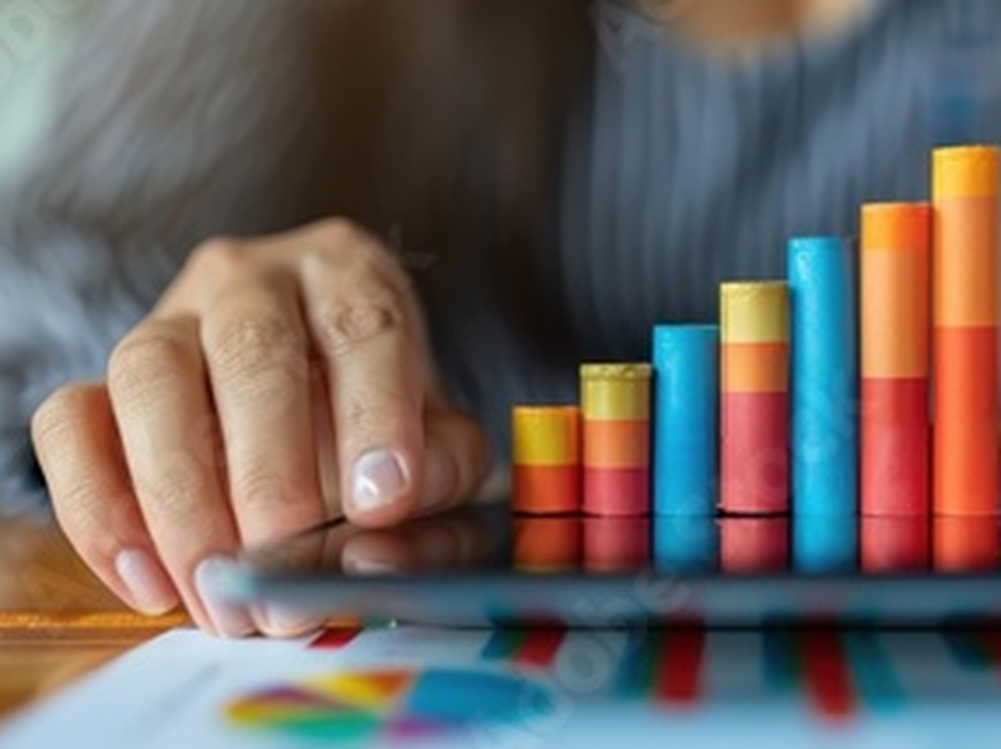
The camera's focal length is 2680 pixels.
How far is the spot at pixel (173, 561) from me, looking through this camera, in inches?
About 24.4 in from the camera.
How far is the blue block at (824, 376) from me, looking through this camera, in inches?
About 24.1 in from the camera.
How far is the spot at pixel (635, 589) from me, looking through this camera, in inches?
About 20.5 in from the camera.
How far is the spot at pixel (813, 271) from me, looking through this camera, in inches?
About 24.1 in from the camera.
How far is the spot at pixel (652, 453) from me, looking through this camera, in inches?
About 25.1 in from the camera.
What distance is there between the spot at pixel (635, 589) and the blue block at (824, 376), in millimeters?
I get 108 mm.
